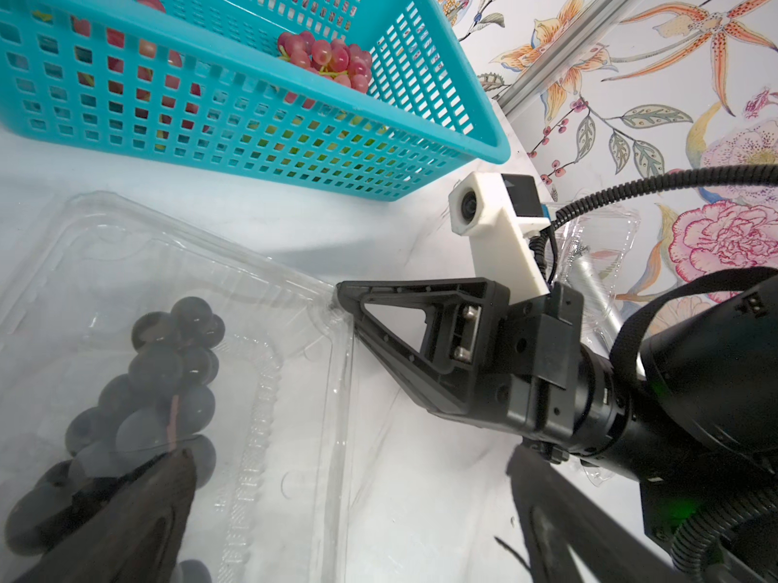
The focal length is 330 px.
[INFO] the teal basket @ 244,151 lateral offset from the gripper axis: Left: 68 millimetres
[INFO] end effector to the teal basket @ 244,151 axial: 157 millimetres
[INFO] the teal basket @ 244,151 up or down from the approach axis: Up
